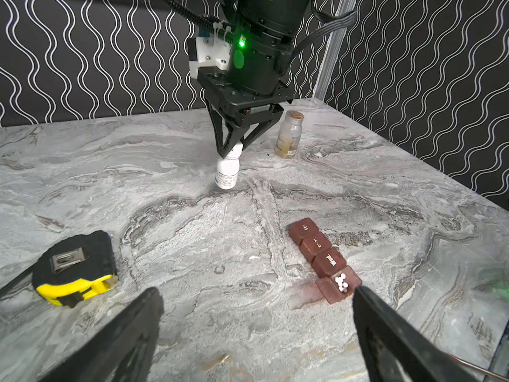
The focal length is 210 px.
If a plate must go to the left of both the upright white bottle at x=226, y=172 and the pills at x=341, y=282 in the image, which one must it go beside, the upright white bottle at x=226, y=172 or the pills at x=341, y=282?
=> the upright white bottle
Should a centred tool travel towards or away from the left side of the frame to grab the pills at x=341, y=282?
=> away from
